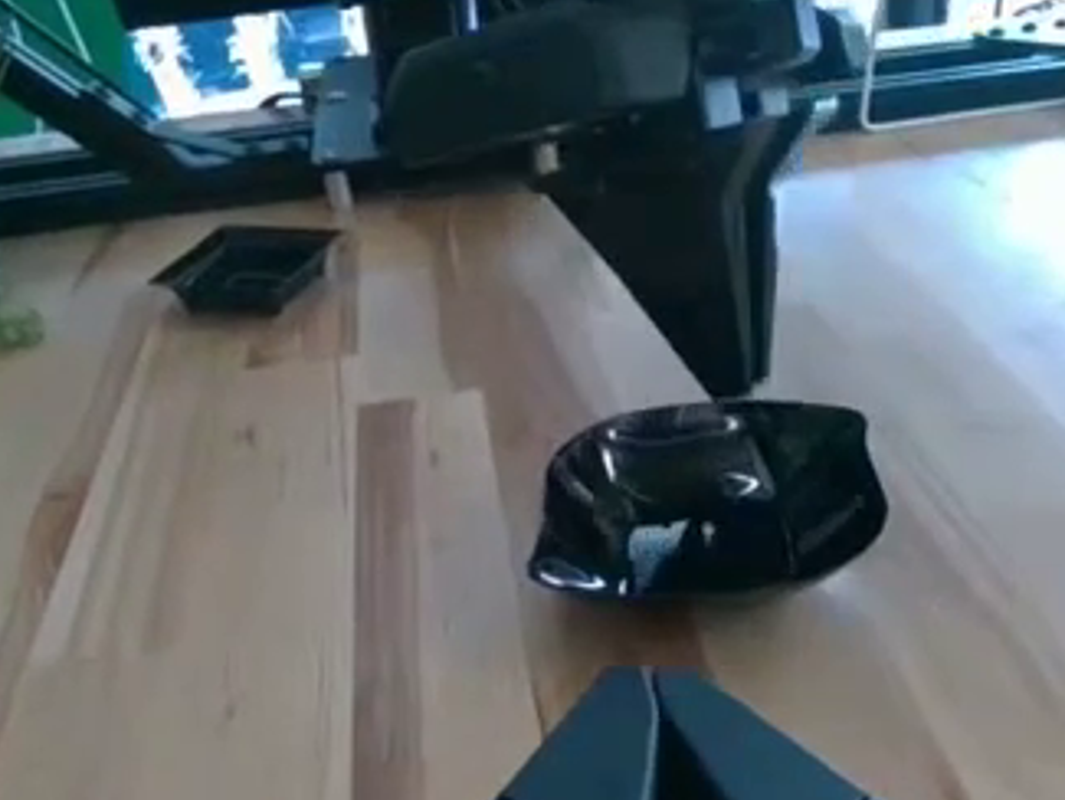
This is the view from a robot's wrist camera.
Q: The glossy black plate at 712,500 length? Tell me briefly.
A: In real life, the glossy black plate at 712,500 is about 8.5cm long.
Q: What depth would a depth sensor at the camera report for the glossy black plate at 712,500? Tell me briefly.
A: The range from the camera to the glossy black plate at 712,500 is 26.9cm.
